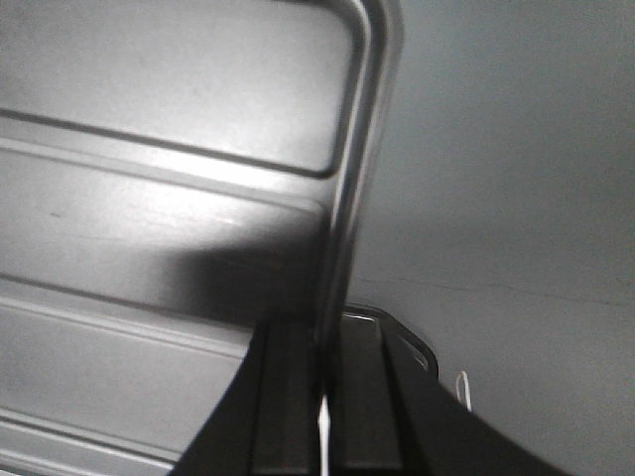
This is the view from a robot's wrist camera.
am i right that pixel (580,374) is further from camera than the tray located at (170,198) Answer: Yes.
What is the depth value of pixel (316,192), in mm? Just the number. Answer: 118
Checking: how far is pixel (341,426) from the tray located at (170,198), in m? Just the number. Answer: 0.070
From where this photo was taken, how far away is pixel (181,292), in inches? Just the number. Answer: 5.0
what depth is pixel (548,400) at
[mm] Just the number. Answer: 905
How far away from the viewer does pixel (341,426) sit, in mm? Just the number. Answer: 79
